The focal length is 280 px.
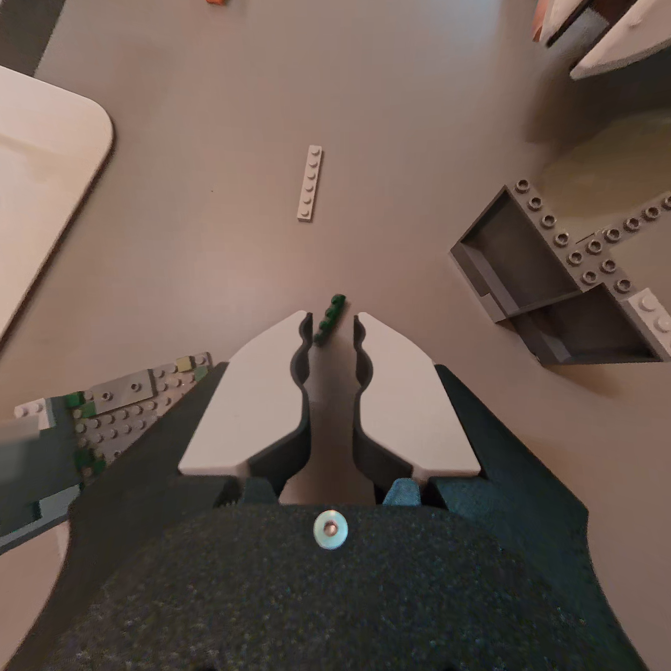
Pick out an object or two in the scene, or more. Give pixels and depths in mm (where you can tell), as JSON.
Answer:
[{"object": "dark grey wall assembly", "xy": [544, 254], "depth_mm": 111}, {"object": "small dark green plate", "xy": [328, 319], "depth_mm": 158}, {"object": "upright wall", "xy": [31, 465]}]

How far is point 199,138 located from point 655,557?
34.6 cm

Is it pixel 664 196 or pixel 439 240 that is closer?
pixel 664 196

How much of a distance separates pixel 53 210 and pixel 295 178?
0.152 metres

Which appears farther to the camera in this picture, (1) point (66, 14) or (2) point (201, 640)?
(1) point (66, 14)

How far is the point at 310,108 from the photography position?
7.17 inches

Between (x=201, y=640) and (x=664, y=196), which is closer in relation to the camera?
(x=201, y=640)

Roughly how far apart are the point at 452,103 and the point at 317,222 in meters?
0.115

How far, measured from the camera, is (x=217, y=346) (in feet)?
0.540

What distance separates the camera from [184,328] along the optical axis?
16.7 centimetres

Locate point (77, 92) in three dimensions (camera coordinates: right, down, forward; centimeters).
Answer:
(-17.5, -16.5, 19.1)

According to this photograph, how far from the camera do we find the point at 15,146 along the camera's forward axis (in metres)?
0.182

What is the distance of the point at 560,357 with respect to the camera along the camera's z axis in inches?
5.47

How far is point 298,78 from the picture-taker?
185mm

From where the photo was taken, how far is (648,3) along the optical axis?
87 mm

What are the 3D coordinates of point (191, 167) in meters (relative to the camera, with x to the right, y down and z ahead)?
(-0.092, -0.107, 0.180)

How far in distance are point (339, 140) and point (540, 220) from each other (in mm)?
133

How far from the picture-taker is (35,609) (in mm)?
149
